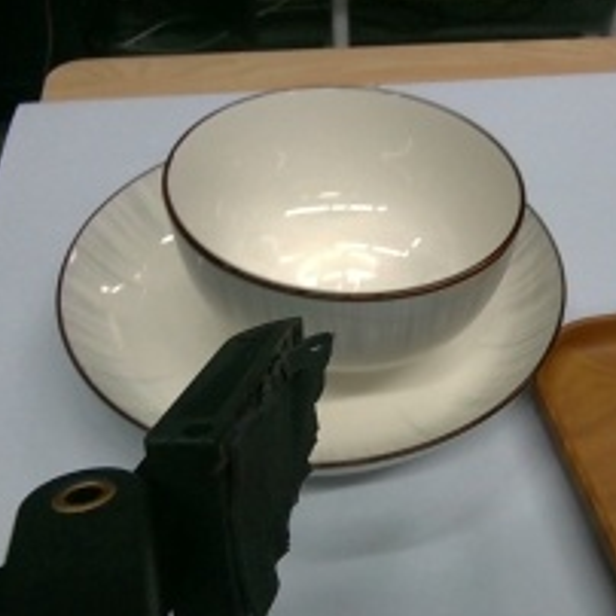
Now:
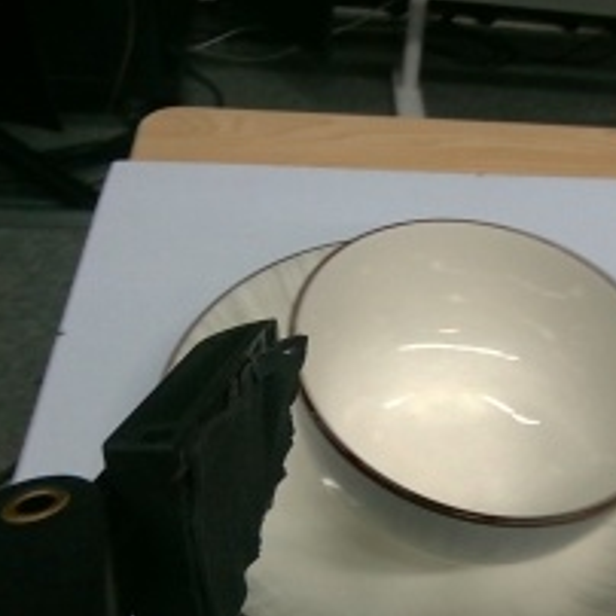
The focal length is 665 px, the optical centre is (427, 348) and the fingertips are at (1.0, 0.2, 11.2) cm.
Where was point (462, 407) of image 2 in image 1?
[345, 255]
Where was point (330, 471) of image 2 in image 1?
[222, 293]
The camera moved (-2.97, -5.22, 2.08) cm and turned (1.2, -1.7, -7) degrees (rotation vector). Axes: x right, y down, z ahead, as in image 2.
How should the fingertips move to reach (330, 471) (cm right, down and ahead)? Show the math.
Match in image 1: (222, 293)
Lens distortion: small
With the camera's turn undone = (222, 293) rotated by (-1.2, 1.7, 7) degrees = (251, 284)
Disparity in y = 284 − 471 = -187 px
Pixels from centre = 284 − 348 = -64 px
Depth = (focal length × move down − pixels from centre × move ahead) ÷ disparity = (665 × (-5.22) − (-64) × 2.08) ÷ (-187) = (-3471.3 − (-133.12)) ÷ (-187) = -3338.18 ÷ (-187) = 17.9 cm
Right of the camera = (x − centre x) × depth ÷ focal length = (330 − 427) × 17.9 ÷ 665 = -2.6 cm
Down from the camera = (y − centre y) × depth ÷ focal length = (471 − 348) × 17.9 ÷ 665 = 3.3 cm
From the fingertips = (right, down, depth) − fingertips = (-2.6, 3.3, 17.9) − (1.0, 0.2, 11.2) = (-3.6, 3.1, 6.7) cm
Between the fingers? no
